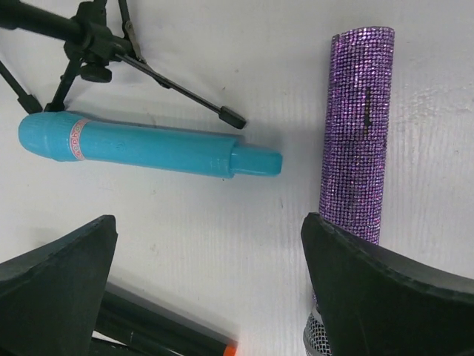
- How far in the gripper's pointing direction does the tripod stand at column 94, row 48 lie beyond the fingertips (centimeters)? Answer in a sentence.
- The forward distance from the fingertips along the gripper's axis to the tripod stand at column 94, row 48 is 12 cm.
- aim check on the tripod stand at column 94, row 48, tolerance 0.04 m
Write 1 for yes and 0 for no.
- 0
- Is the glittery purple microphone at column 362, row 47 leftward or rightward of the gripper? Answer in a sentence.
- For alignment with the glittery purple microphone at column 362, row 47, the direction of travel is right.
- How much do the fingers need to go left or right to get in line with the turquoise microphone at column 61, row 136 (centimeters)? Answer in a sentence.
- In the left-right direction, the turquoise microphone at column 61, row 136 is displaced from the claw by 13 cm left.
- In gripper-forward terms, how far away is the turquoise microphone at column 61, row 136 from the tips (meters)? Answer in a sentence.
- Depth-wise, along the approach, the turquoise microphone at column 61, row 136 lies in front of the fingers by 0.12 m.
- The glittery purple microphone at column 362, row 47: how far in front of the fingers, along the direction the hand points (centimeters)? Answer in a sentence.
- In the gripper's forward direction, the gap from the tips to the glittery purple microphone at column 362, row 47 measures 10 cm.
